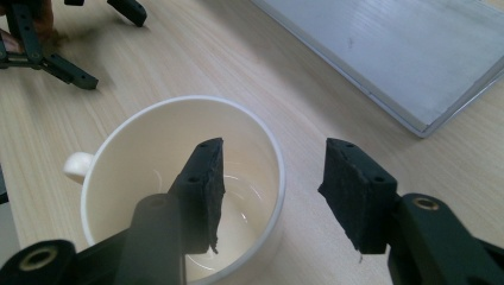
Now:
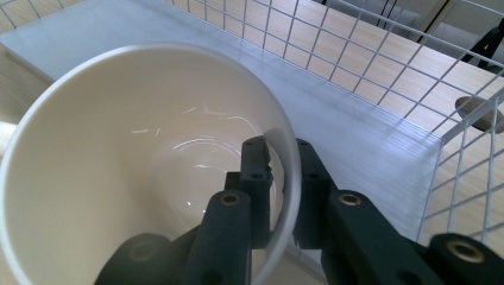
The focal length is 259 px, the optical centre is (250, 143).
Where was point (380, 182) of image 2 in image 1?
[453, 53]
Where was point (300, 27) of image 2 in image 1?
out of view
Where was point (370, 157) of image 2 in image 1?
[450, 36]
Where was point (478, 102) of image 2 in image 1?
out of view
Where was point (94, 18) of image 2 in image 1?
out of view
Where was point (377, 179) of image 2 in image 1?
[450, 51]
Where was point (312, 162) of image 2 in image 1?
on the gripper
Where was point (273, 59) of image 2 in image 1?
out of view
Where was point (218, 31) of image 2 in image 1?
out of view
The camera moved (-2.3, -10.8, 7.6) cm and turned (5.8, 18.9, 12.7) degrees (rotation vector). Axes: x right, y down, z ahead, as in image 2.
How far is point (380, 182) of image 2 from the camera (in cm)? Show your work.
Match in image 1: (453, 53)
Lens distortion: small
Without the rotation = (453, 53) rotated by (-5.8, -18.9, -12.7) degrees = (320, 67)
Parallax in y = 67 − 182 = -115 px
Pixels from centre = 67 − 143 = -76 px
Depth = (focal length × move down − pixels from centre × move ahead) ÷ parallax = (259 × (-10.8) − (-76) × 7.6) ÷ (-115) = (-2797.2 − (-577.6)) ÷ (-115) = -2219.6 ÷ (-115) = 19.3 cm
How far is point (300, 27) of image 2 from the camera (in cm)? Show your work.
Match in image 1: out of view, so can't triangulate
Depth by eye ≈ 31.0 cm
